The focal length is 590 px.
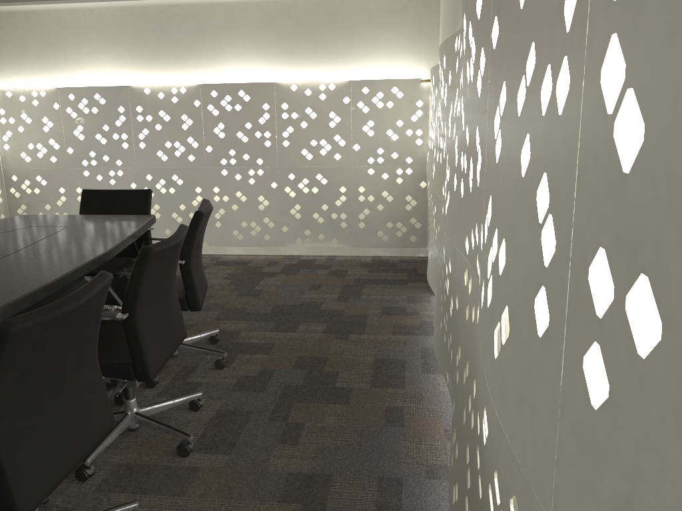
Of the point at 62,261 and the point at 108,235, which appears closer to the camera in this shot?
the point at 62,261

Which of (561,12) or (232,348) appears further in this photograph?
(232,348)

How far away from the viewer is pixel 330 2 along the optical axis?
4526 millimetres

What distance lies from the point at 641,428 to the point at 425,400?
212cm

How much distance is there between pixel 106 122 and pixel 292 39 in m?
1.65

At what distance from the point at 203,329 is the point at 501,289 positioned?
8.87 ft

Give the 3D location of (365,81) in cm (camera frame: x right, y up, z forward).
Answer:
(19, 132, 448)

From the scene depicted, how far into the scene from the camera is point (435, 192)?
9.61 feet

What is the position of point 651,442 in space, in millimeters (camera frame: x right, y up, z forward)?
(181, -109, 344)

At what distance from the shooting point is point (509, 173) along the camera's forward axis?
2.59 feet

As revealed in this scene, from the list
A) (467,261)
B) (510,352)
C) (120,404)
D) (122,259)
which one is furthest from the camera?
(122,259)

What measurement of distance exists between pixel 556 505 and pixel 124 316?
1.55 meters

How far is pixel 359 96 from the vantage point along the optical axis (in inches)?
178

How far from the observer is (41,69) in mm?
4907

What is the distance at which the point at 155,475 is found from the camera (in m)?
1.93

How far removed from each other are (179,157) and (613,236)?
4.70 meters

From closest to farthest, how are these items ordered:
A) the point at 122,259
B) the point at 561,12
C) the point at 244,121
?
the point at 561,12 < the point at 122,259 < the point at 244,121

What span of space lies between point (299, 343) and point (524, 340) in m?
2.47

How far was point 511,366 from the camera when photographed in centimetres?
70

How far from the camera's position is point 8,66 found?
4934mm

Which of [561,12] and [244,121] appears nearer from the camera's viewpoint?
[561,12]

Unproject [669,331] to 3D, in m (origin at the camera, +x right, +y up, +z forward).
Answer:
(0.17, -0.04, 0.31)

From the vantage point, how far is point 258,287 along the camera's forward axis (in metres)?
4.07
